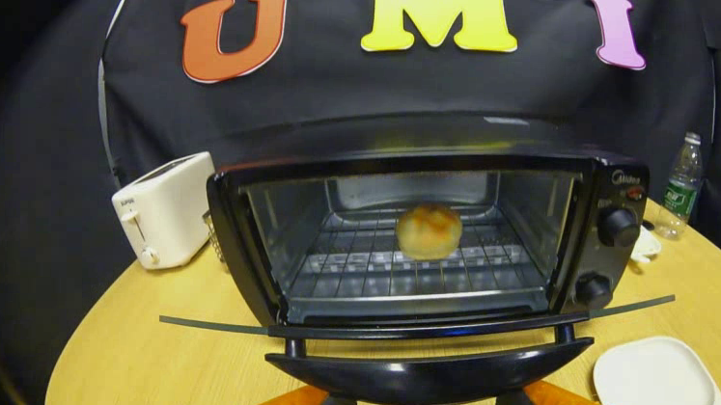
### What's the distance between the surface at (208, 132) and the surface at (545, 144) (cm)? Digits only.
66.0

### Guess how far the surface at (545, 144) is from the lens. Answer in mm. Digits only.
172

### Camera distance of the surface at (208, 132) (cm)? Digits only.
62.0

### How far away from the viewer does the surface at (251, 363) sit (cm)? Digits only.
23.6

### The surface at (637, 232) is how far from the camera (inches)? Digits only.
5.7

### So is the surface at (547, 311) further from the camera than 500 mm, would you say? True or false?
False

